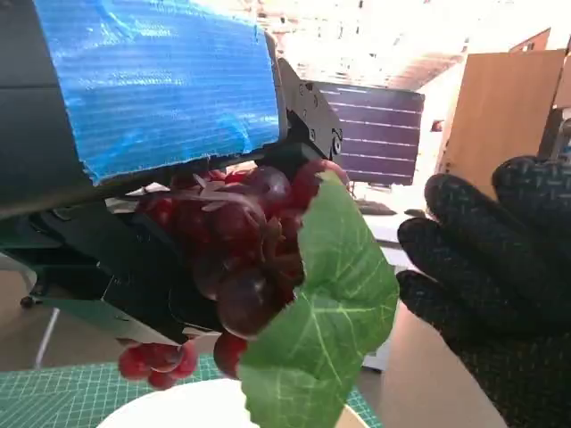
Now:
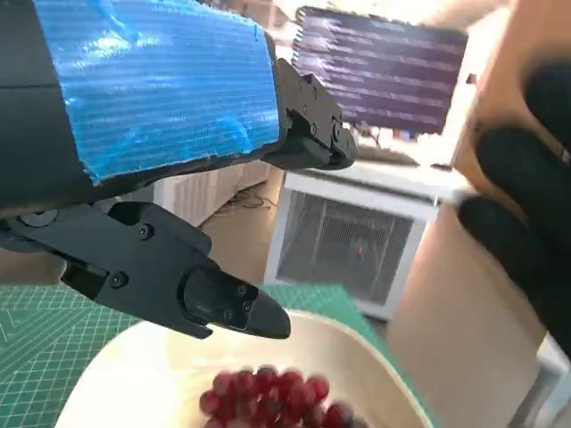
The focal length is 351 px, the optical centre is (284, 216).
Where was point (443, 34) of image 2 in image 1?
[402, 96]
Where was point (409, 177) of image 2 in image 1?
[387, 225]
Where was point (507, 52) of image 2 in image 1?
[464, 102]
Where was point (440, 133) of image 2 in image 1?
[410, 182]
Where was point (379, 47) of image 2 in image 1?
[346, 110]
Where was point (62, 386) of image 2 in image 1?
out of view
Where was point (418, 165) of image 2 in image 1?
[394, 213]
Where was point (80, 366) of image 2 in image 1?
out of view
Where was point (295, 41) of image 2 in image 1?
hidden
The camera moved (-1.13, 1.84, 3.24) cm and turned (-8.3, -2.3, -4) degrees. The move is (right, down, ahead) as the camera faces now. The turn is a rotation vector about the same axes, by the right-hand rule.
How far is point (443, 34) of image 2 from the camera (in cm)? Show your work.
Match in image 1: (402, 96)
Lens distortion: small
Without the rotation = (402, 96) rotated by (8.3, 2.3, 4) degrees = (437, 43)
Shift in y = 43 - 34 = 9 px, too small to triangulate
Depth ≈ 115.5 cm
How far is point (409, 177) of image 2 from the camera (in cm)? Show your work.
Match in image 1: (387, 225)
Lens distortion: small
Without the rotation = (387, 225) rotated by (8.3, 2.3, 4) degrees = (404, 182)
Shift in x = 404 - 409 = -5 px, too small to triangulate
Depth ≈ 112.9 cm
